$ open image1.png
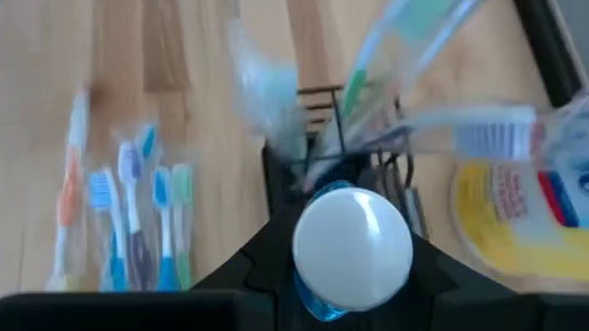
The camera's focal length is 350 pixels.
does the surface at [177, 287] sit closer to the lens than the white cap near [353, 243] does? nope
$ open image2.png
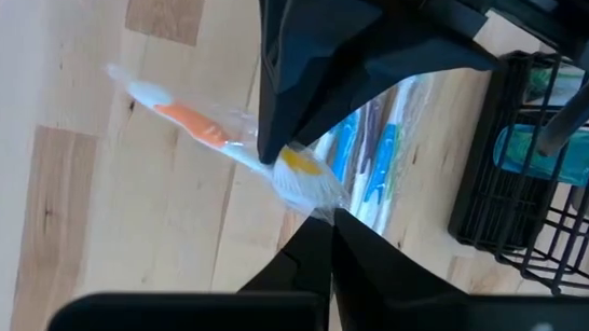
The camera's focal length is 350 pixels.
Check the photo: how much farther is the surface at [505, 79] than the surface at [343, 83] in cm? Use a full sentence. Relative to the camera, the surface at [505, 79] is deeper than the surface at [343, 83] by 16.0 centimetres.
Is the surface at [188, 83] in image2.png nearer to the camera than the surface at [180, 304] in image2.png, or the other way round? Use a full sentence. Of the surface at [180, 304] in image2.png and the surface at [188, 83] in image2.png, the shallower in depth is the surface at [180, 304] in image2.png.
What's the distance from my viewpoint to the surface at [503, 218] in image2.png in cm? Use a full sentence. Seen from the camera, the surface at [503, 218] in image2.png lies at a depth of 28.8 centimetres.
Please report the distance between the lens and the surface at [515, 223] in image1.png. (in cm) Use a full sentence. The depth of the surface at [515, 223] in image1.png is 20.7 centimetres.
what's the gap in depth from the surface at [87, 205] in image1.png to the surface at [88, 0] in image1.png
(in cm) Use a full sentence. The distance from the camera to the surface at [88, 0] in image1.png minus the distance to the surface at [87, 205] in image1.png comes out to 5.2 centimetres.
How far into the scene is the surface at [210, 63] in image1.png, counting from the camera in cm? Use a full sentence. The distance from the camera to the surface at [210, 63] in image1.png is 30.6 centimetres.
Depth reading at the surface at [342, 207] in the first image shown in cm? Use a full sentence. Looking through the camera, the surface at [342, 207] in the first image shown is about 6.7 centimetres away.
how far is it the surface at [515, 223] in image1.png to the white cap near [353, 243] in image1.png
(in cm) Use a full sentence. The real-world distance between the surface at [515, 223] in image1.png and the white cap near [353, 243] in image1.png is approximately 18.7 centimetres.
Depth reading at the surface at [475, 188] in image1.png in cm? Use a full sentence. From the lens, the surface at [475, 188] in image1.png is about 24.3 centimetres away.
